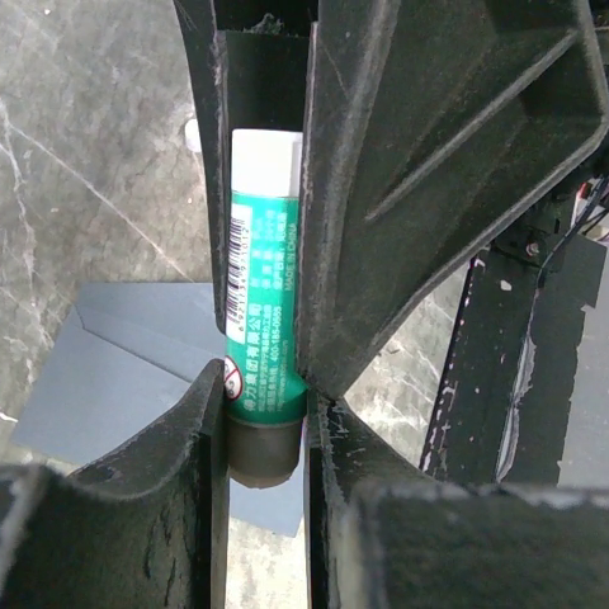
Query: Please estimate the fingertips' distance from the small white cap at pixel <265, 151>.
Result: Straight-line range from the fingertips to the small white cap at pixel <265, 151>: 6.6 cm.
Query: Please estimate the fingertips' distance from the green glue stick at pixel <263, 381>.
Result: Straight-line range from the fingertips to the green glue stick at pixel <263, 381>: 3.7 cm.
